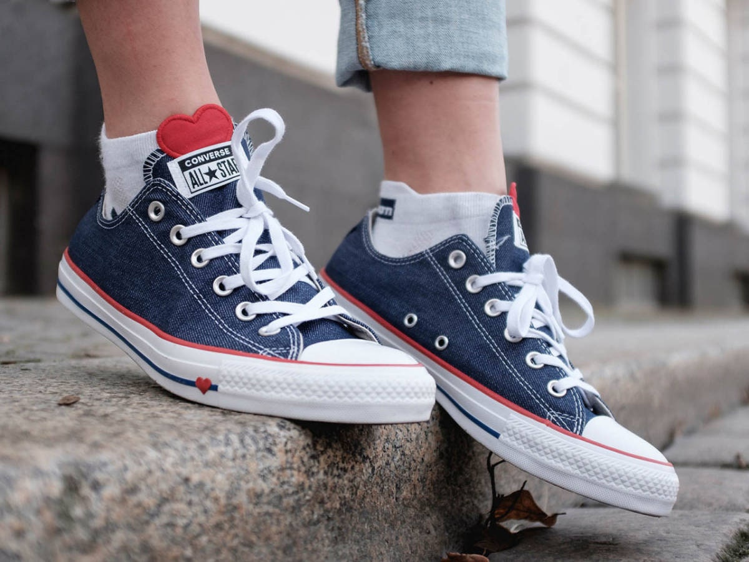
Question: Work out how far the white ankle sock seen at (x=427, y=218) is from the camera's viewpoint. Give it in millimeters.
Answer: 802 mm.

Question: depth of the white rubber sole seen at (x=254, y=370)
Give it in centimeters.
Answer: Roughly 65.7 cm from the viewpoint.

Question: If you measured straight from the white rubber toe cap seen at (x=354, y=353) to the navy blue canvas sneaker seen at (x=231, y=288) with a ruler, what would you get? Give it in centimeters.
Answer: It comes to 8.8 cm.

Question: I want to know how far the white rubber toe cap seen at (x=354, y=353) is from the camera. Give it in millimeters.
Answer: Depth: 664 mm.

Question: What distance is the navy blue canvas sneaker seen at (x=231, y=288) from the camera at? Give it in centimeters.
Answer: 69.2 cm.

